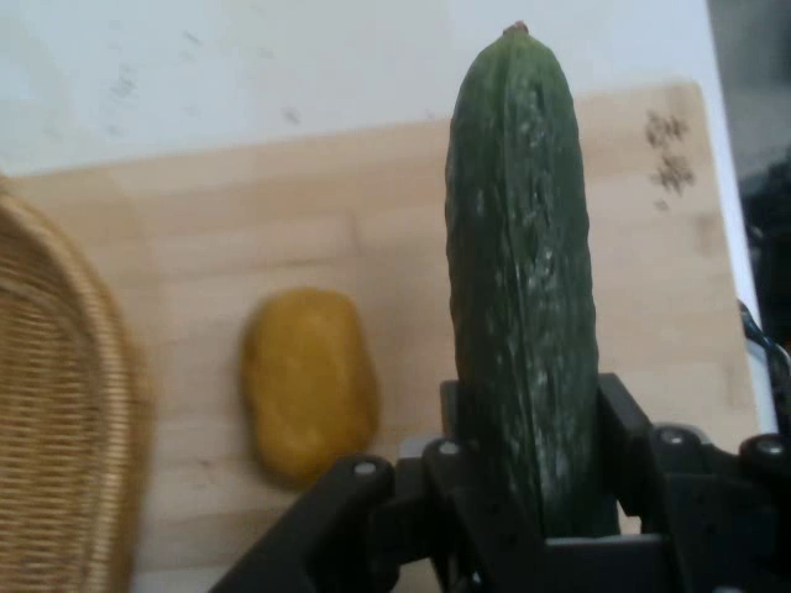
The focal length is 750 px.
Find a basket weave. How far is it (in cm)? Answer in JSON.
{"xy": [72, 400], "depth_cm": 37.8}
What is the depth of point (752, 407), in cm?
34.9
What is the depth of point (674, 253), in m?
0.363
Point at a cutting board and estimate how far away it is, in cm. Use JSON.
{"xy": [193, 237], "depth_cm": 38.9}
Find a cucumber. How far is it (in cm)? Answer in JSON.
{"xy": [523, 311], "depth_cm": 16.0}
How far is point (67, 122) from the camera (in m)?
0.422
